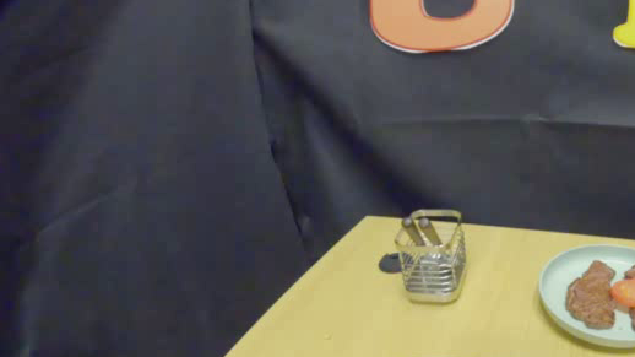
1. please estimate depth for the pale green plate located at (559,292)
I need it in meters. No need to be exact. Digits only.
0.40
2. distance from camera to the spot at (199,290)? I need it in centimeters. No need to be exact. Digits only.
80
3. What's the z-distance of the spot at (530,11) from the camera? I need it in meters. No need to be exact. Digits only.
0.59
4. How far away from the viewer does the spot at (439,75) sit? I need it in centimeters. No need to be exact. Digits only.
71
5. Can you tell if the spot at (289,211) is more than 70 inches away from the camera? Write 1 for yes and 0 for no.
0
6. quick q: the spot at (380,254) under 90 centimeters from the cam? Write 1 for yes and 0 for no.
1
